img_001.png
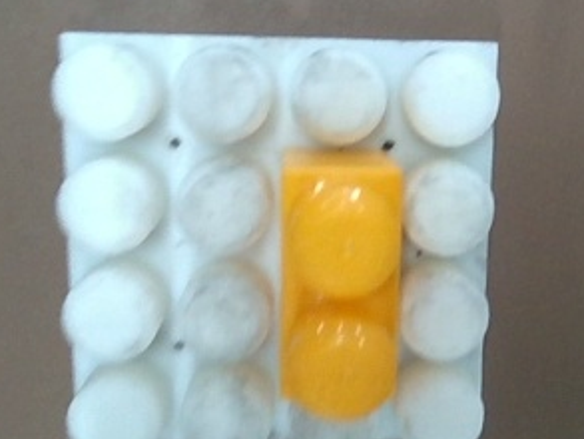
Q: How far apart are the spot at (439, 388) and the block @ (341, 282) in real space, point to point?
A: about 7 cm
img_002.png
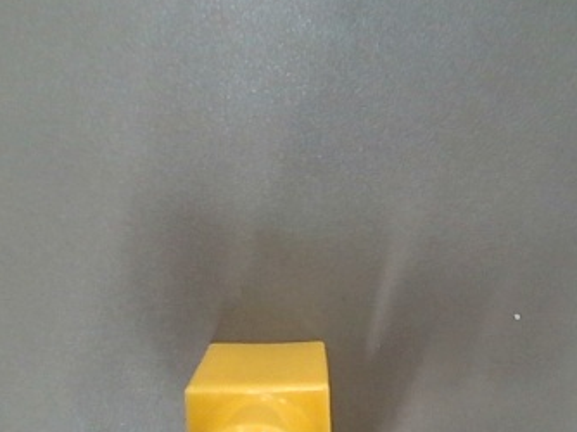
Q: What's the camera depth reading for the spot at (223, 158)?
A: about 17 cm
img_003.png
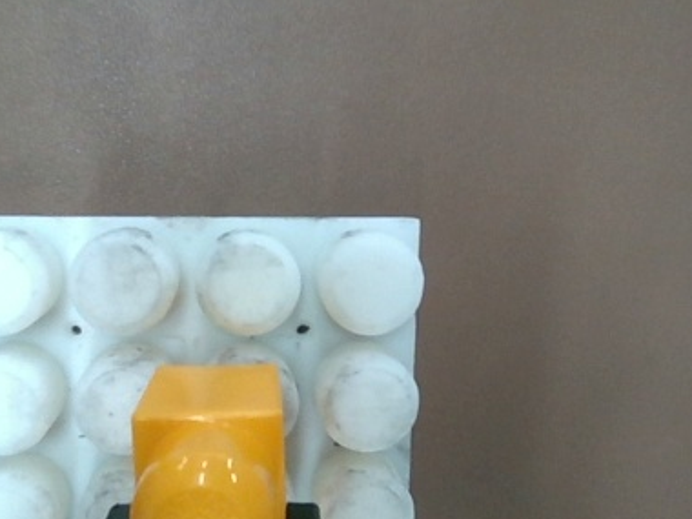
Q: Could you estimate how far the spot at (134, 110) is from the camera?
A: about 19 cm
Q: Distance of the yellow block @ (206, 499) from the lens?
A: about 12 cm
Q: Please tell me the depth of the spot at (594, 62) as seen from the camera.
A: about 21 cm
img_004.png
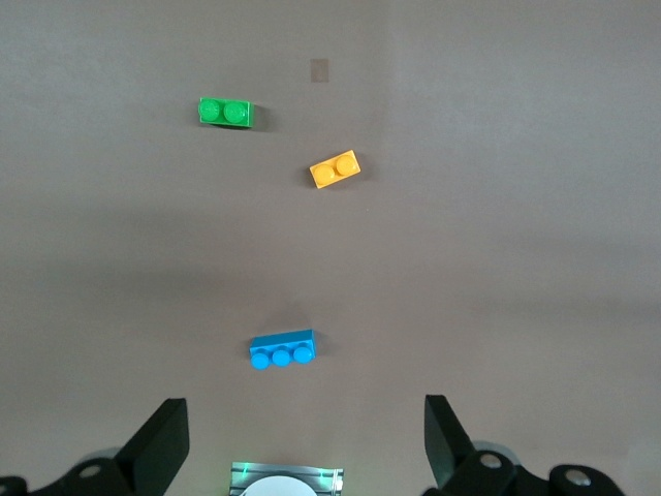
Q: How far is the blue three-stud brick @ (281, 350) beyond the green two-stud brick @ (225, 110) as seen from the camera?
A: about 9 cm
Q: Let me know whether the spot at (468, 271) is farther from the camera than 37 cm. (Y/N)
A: Y
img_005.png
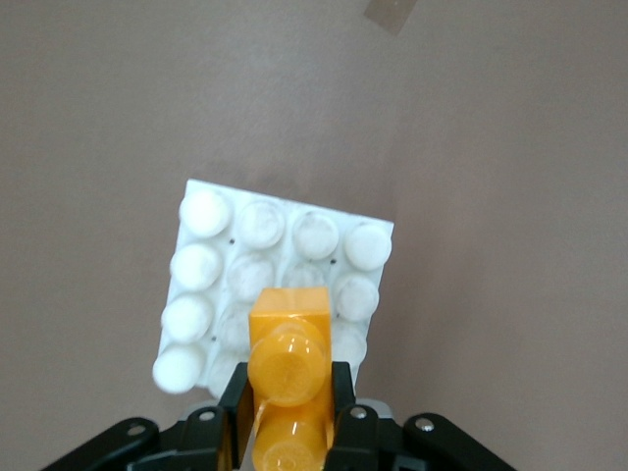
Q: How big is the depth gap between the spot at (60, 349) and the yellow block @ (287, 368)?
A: about 11 cm
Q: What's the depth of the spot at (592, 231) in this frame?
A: about 26 cm
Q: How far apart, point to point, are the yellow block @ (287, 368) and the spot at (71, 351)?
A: about 19 cm
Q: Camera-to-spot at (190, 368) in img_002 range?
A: about 18 cm
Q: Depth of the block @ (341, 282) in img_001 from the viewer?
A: about 18 cm
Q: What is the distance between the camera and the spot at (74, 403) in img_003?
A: about 19 cm
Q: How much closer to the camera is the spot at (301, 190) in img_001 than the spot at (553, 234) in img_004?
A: 42 cm
